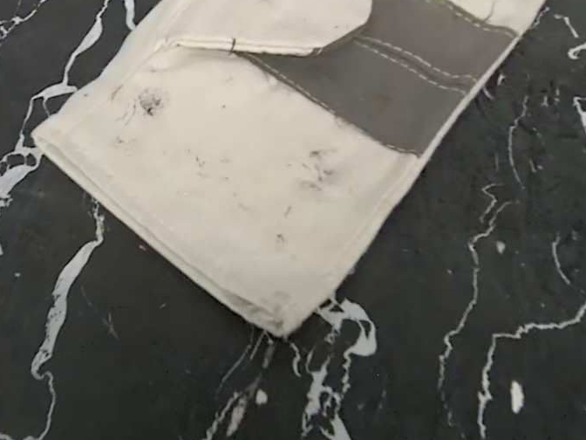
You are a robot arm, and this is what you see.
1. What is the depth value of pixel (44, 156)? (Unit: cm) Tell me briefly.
The estimated depth of pixel (44, 156) from the camera is 21.8 centimetres.
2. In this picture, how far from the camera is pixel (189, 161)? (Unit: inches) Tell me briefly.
In this image, the depth of pixel (189, 161) is roughly 8.6 inches.
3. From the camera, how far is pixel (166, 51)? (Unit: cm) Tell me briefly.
Pixel (166, 51) has a depth from the camera of 24.2 centimetres.
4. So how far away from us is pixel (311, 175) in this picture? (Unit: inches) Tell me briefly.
From the lens, pixel (311, 175) is about 8.6 inches away.
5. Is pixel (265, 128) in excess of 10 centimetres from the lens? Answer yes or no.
Yes
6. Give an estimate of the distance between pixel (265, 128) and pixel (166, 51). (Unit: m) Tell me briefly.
The distance from pixel (265, 128) to pixel (166, 51) is 0.057 metres.
